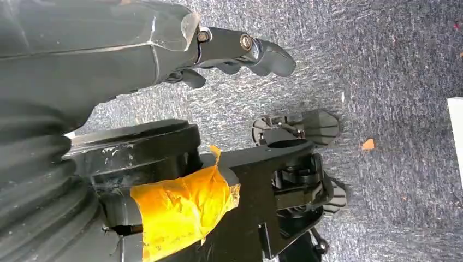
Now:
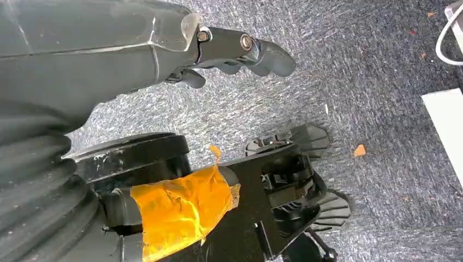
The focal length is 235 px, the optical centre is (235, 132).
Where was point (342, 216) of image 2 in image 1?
[337, 205]
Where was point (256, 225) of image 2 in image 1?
[259, 225]
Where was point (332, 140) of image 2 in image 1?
[342, 129]
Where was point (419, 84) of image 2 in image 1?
[448, 85]
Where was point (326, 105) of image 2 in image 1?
[343, 93]
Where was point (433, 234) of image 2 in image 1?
[422, 234]
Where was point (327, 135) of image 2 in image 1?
[338, 123]
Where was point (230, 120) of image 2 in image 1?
[240, 93]
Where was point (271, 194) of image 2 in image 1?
[278, 196]
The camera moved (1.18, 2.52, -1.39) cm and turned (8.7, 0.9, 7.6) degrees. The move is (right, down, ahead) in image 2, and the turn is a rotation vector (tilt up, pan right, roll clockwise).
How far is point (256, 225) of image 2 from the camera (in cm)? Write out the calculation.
Match in image 1: (259, 225)
Lens distortion: small
Corrected for the turn = (259, 225) rotated by (-8.7, -0.9, -7.6) degrees = (272, 265)
Disparity in y = 265 - 225 = 40 px
Pixels from centre = 265 - 132 = 133 px
Depth = (focal length * move down - pixels from centre * move ahead) / disparity = (235 * 2.52 - 133 * (-1.39)) / 40 = (592.2 - (-184.87)) / 40 = 777.07 / 40 = 19.4 cm
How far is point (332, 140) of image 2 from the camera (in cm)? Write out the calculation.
Match in image 1: (342, 129)
Lens distortion: small
Corrected for the turn = (342, 129) rotated by (-8.7, -0.9, -7.6) degrees = (339, 151)
Disparity in y = 151 - 140 = 11 px
Pixels from centre = 151 - 132 = 19 px
Depth = (focal length * move down - pixels from centre * move ahead) / disparity = (235 * 2.52 - 19 * (-1.39)) / 11 = (592.2 - (-26.41)) / 11 = 618.61 / 11 = 56.2 cm
